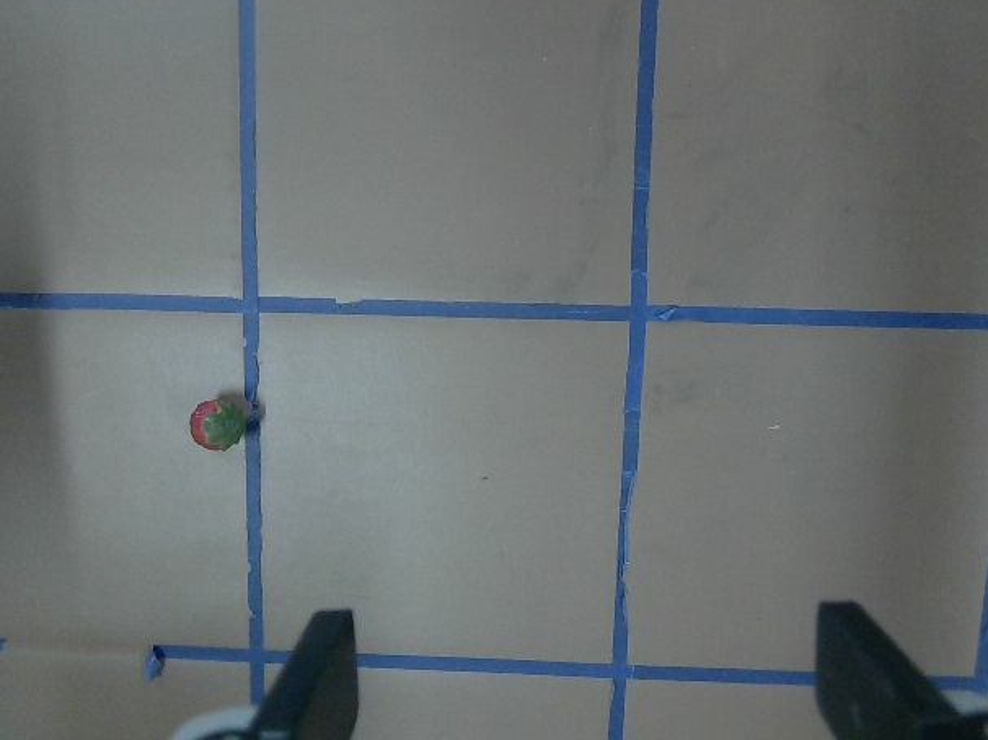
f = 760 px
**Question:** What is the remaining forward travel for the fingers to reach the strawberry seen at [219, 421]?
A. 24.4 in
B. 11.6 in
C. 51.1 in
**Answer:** B.

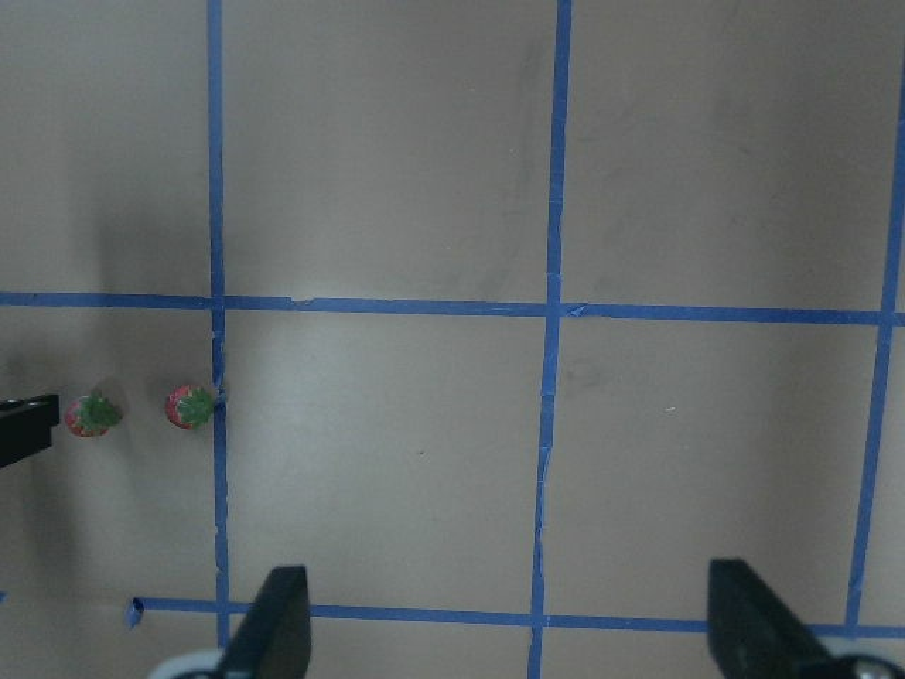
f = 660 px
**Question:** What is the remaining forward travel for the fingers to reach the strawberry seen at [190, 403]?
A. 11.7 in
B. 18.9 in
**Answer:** A.

